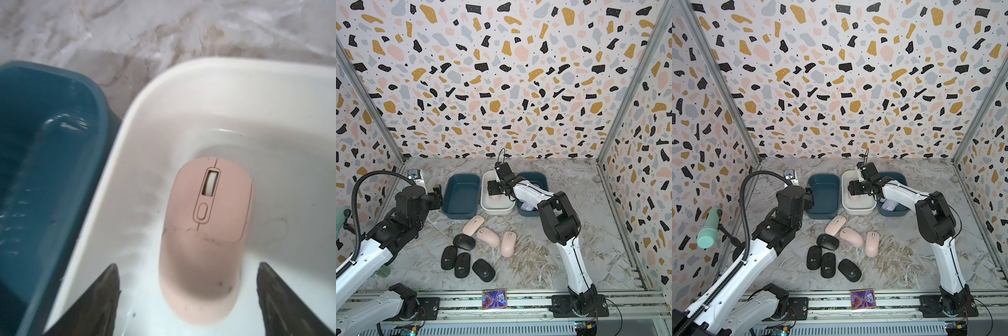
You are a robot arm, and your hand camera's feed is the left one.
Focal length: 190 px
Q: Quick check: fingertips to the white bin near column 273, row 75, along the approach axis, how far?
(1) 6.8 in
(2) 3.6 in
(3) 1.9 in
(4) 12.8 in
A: (3) 1.9 in
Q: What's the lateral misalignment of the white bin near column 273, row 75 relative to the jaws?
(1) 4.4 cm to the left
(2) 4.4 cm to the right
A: (2) 4.4 cm to the right
